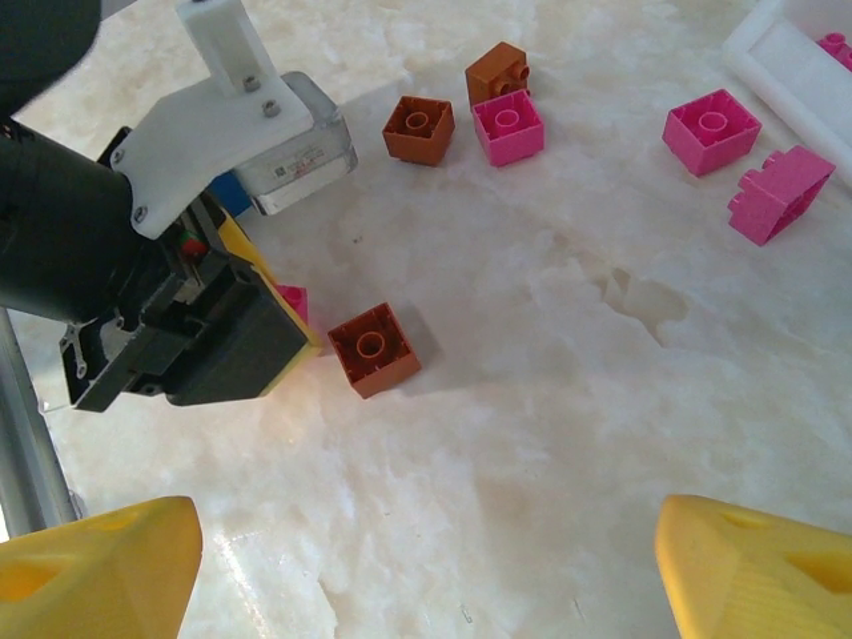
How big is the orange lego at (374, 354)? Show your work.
Actual size ~ 3.7 cm
Edges: (355, 317), (392, 387)
Apparent size = sqrt((392 - 355)**2 + (387 - 317)**2) = 79 px
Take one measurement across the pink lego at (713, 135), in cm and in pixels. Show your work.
Actual size ~ 3.6 cm
Edges: (696, 101), (728, 164)
Apparent size = sqrt((728 - 696)**2 + (164 - 101)**2) = 71 px
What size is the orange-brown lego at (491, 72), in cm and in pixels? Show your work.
Actual size ~ 3.6 cm
Edges: (466, 81), (527, 61)
Apparent size = sqrt((527 - 466)**2 + (81 - 61)**2) = 64 px
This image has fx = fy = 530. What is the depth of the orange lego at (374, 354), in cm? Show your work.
Distance = focal length * actual size / apparent size = 530 * 3.7 / 79 = 24.8 cm
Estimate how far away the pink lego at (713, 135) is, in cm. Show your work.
Distance = focal length * actual size / apparent size = 530 * 3.6 / 71 = 26.9 cm
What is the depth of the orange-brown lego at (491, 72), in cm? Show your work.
Distance = focal length * actual size / apparent size = 530 * 3.6 / 64 = 29.8 cm
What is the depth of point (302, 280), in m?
0.293
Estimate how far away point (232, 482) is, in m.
0.246
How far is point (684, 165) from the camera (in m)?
0.278
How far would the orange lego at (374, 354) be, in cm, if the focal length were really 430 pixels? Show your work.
Distance = focal length * actual size / apparent size = 430 * 3.7 / 79 = 20.1 cm
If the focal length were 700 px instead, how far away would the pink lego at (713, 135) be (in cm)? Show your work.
Distance = focal length * actual size / apparent size = 700 * 3.6 / 71 = 35.5 cm
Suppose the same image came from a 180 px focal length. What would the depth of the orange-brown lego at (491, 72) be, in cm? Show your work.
Distance = focal length * actual size / apparent size = 180 * 3.6 / 64 = 10.1 cm
